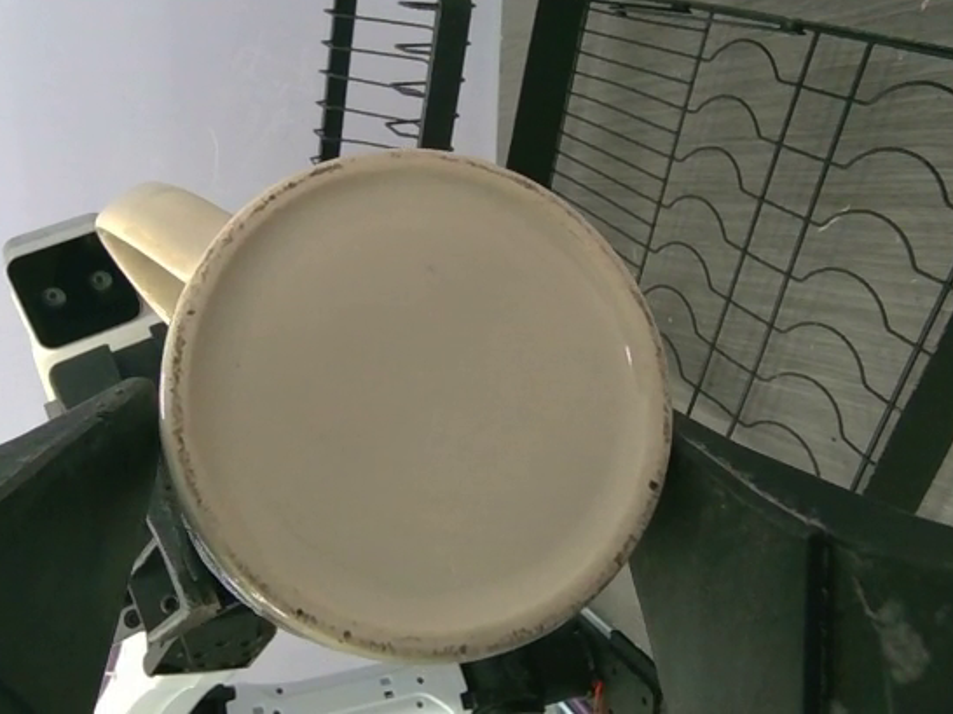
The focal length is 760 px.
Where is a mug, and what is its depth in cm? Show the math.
Pixel: (416, 398)
Endpoints: (340, 161), (490, 653)
Size in the image = sqrt((490 - 340)^2 + (653 - 161)^2) = 514 px
Actual size ≈ 7.2 cm
Depth = focal length * actual size / size in the image = 760 * 7.2 / 514 = 10.6 cm
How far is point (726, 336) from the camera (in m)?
0.51
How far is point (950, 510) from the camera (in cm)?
39.6
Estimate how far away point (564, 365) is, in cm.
10.9
